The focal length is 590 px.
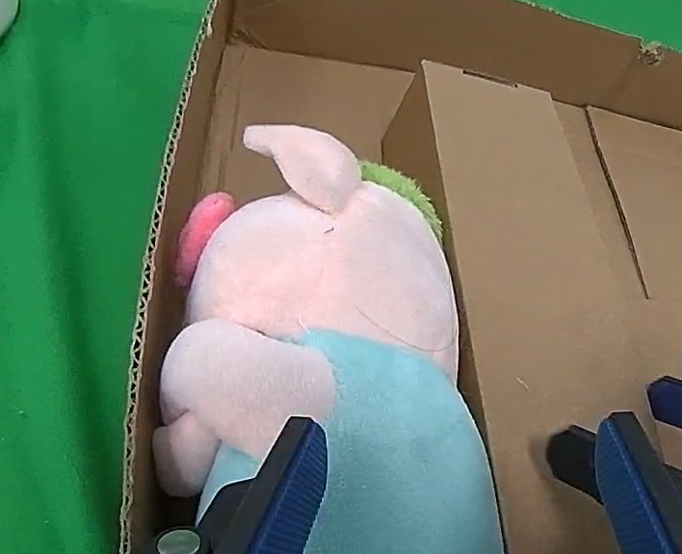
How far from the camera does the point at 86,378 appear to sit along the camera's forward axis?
0.772 feet

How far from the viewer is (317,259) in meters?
0.18

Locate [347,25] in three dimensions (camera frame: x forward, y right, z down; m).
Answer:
(0.345, -0.001, -0.155)

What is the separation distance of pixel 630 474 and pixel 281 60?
1.077 feet

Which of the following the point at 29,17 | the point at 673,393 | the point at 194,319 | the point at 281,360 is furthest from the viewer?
the point at 29,17

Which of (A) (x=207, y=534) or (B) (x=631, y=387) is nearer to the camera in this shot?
(A) (x=207, y=534)

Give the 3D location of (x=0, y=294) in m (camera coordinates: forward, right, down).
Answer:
(0.244, -0.161, 0.008)

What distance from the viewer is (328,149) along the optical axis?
0.20m

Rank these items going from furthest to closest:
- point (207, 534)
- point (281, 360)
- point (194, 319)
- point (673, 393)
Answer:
point (673, 393), point (194, 319), point (281, 360), point (207, 534)

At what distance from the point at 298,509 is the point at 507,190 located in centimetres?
19.0

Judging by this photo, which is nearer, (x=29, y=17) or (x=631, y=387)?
(x=631, y=387)

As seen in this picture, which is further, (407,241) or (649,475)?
(407,241)

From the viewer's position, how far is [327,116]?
0.34 meters

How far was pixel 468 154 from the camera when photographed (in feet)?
0.84

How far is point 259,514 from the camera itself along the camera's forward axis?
0.09 m

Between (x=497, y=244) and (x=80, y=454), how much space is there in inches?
7.53

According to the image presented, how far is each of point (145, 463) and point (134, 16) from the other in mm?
316

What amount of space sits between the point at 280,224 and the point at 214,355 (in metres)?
0.05

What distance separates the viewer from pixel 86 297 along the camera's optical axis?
25.4 centimetres

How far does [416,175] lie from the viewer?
0.903 feet

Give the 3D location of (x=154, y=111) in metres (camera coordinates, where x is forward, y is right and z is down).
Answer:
(0.321, -0.110, -0.093)

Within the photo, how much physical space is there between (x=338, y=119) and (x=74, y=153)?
0.15m

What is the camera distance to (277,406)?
0.477ft
